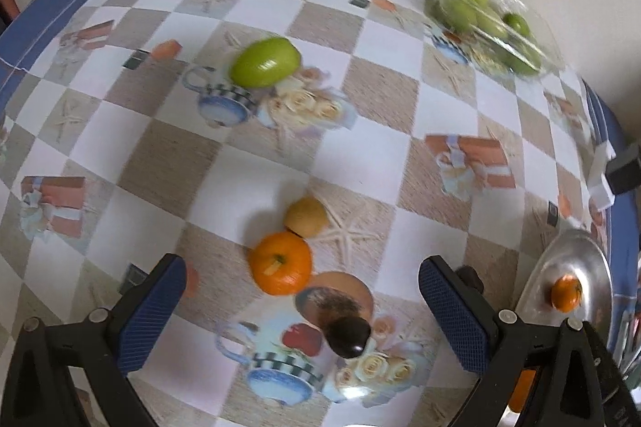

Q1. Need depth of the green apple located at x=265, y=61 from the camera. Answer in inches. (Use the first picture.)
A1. Approximately 7.5 inches

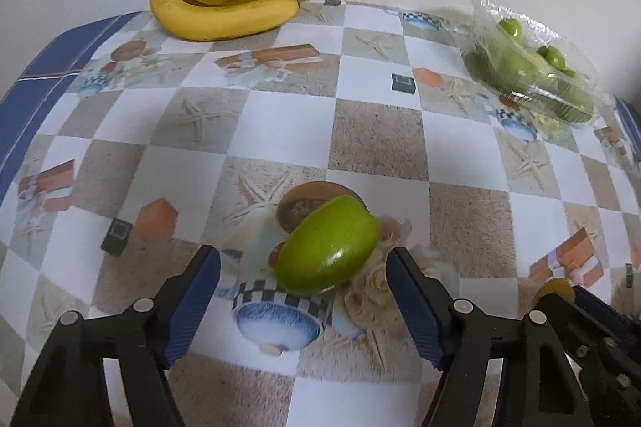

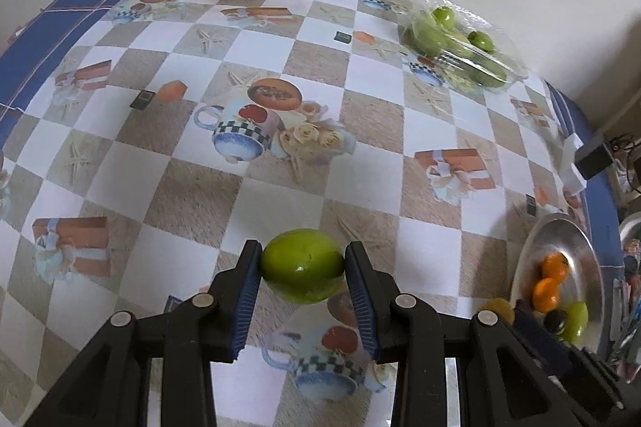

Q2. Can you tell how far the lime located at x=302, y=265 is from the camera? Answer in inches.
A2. Approximately 4.0 inches

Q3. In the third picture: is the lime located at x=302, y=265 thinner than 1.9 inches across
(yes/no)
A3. Yes

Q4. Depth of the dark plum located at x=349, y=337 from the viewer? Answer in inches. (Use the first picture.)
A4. Approximately 5.5 inches

